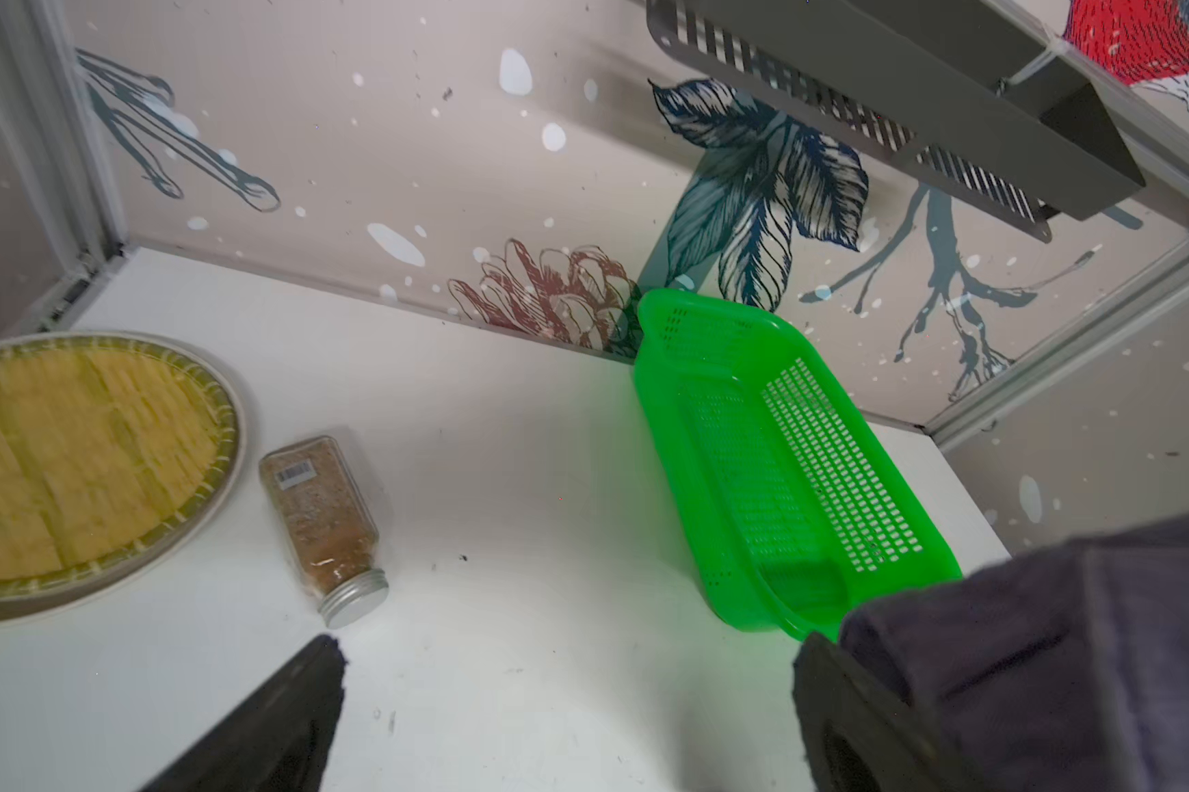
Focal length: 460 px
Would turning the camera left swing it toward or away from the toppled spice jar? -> toward
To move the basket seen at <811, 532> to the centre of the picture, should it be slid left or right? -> left
